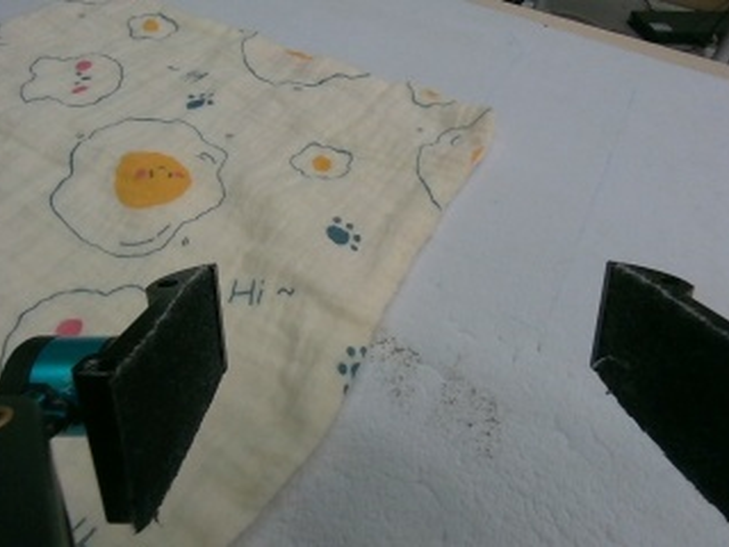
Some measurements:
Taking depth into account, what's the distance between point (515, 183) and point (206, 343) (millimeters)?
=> 179 millimetres.
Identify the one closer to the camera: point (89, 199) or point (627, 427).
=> Point (627, 427).
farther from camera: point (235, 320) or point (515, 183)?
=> Point (515, 183).
